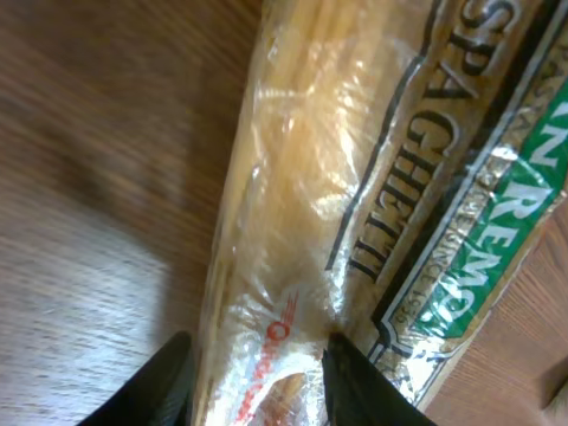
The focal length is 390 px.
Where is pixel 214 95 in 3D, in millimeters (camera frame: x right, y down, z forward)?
(-16, -27, 86)

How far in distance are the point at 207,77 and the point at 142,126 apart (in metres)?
0.018

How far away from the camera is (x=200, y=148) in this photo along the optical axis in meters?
0.091

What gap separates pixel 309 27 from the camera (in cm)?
7.8

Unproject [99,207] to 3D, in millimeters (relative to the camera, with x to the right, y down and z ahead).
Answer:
(-43, -1, 87)

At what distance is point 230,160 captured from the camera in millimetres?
96

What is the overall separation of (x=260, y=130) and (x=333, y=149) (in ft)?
0.052

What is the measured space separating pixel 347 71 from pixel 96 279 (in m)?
0.079

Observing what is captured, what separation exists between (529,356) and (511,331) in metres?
0.053

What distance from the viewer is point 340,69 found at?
79 millimetres

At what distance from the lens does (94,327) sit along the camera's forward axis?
0.340 feet

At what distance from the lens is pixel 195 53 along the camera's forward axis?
8.0 cm

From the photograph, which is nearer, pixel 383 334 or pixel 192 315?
pixel 383 334

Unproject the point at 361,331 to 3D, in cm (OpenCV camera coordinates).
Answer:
(1.8, 2.8, 9.2)

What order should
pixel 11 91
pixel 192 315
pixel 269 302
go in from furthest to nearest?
1. pixel 192 315
2. pixel 269 302
3. pixel 11 91

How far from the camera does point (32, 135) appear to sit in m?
0.074

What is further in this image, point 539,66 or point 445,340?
point 445,340

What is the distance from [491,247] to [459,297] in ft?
0.043

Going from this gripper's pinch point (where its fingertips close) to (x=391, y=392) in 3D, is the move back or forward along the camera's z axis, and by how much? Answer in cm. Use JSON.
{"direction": "back", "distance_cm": 2.9}

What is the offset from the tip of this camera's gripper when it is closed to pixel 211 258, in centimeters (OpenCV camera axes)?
(-1.4, -2.1, 1.4)

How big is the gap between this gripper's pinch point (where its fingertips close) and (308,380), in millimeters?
16

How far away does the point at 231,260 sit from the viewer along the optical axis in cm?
8.8

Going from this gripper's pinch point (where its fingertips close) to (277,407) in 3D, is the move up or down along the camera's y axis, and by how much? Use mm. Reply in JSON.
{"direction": "down", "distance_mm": 18}

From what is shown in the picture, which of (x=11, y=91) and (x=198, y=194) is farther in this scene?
(x=198, y=194)

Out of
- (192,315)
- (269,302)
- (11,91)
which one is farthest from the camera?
(192,315)

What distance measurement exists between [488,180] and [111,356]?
0.359ft

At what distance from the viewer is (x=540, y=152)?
0.077 meters
